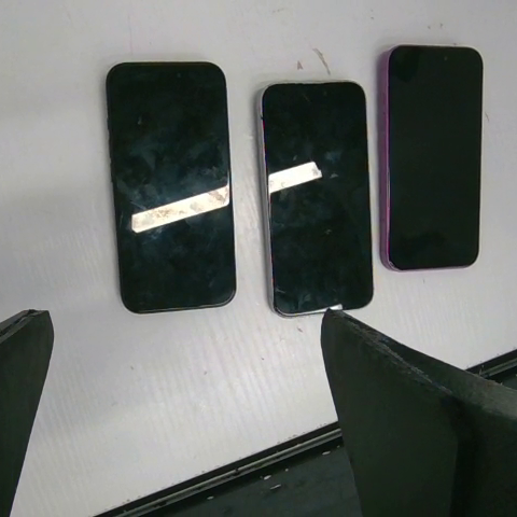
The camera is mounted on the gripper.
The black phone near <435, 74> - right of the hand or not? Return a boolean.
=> True
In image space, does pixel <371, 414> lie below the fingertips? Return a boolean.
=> True
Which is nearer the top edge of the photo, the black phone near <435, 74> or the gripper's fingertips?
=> The black phone near <435, 74>
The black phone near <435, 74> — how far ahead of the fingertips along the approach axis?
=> 8.3 in
